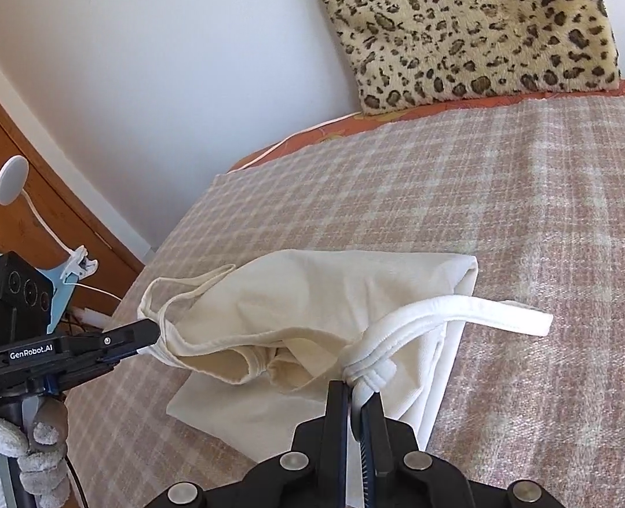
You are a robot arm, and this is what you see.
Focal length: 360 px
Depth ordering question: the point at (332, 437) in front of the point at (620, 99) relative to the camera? Yep
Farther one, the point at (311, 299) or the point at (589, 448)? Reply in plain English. I'd go with the point at (311, 299).
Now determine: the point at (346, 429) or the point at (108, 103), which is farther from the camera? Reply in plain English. The point at (108, 103) is more distant.
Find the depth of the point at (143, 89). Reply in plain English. Approximately 32.7 in.
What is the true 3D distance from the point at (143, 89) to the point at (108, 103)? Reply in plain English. I'd say 8.9 in.
